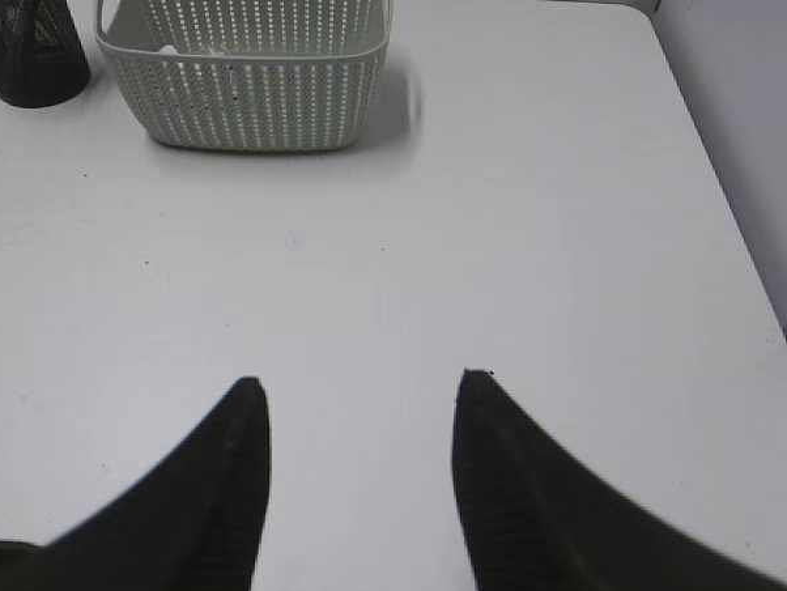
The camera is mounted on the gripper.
Depth-wise, along the approach, the basket at 216,75 lies in front of the fingers by 14.0 inches.
Taken left-right from the claw, the basket at 216,75 is located 3.6 inches left.
Seen from the hand camera, aiming at the basket at 216,75 calls for a shift up.
